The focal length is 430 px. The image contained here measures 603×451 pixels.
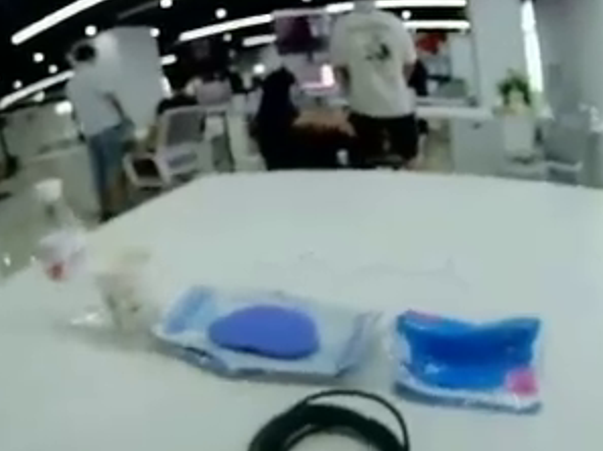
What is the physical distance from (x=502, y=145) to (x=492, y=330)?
290.2 centimetres

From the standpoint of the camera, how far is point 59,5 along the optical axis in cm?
395.1

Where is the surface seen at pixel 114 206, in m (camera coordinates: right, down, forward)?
(-1.584, -0.201, 3.460)

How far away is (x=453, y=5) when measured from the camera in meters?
5.31

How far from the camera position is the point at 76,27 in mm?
4640

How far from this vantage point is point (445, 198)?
85.1 centimetres

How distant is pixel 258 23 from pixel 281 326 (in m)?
5.70

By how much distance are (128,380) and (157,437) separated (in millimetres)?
87

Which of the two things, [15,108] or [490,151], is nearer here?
[490,151]

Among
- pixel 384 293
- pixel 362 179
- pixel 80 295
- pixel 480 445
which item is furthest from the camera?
pixel 362 179

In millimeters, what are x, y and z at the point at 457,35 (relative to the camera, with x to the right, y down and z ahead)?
(2231, -2579, 5164)

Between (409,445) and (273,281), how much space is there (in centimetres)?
31.2

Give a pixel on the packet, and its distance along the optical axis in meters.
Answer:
(467,360), 0.327 meters

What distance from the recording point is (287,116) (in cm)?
263.6

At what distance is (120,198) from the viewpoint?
3.48m

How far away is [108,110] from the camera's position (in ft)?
11.20

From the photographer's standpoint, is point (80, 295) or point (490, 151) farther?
point (490, 151)

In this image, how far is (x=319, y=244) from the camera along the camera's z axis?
25.20 inches
